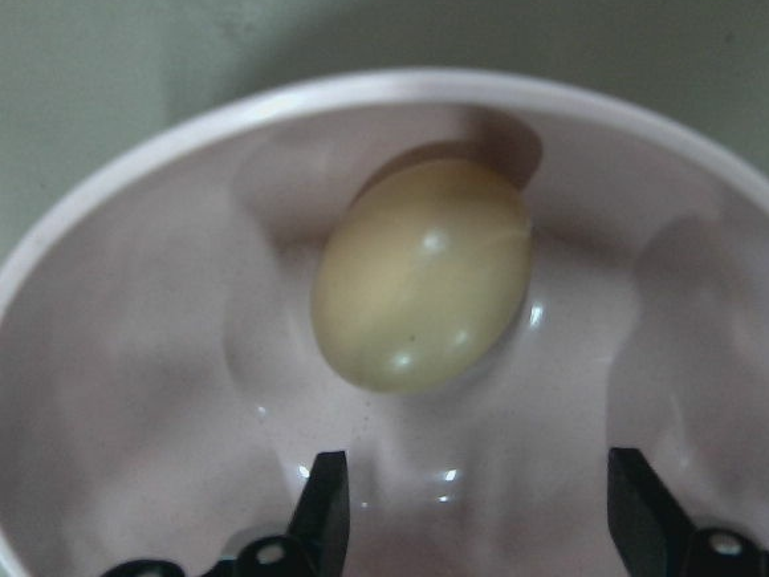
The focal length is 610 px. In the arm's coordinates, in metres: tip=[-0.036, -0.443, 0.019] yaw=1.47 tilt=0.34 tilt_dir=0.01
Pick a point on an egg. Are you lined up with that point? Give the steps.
Egg: at (419, 285)
Spot straight below the gripper: (470, 445)
Gap right in the image: about -0.014 m
Gap up in the image: about 0.064 m
Image right, in the arm's axes = (cos(yaw), sin(yaw)) = (cos(1.47), sin(1.47)) = (0.101, 0.995)
Image up, in the arm's axes = (-sin(yaw), cos(yaw)) = (-0.995, 0.101)
Move = gap right * image right + gap up * image up = -0.014 * (0.101, 0.995) + 0.064 * (-0.995, 0.101) = (-0.065, -0.007) m
Target = tip + move = (-0.036, -0.443) + (-0.065, -0.007) = (-0.101, -0.450) m
Length of the move = sqrt((-0.065)^2 + (-0.007)^2) = 0.065 m
Lined up (within 0.02 m)? 0.065 >= 0.02, so no
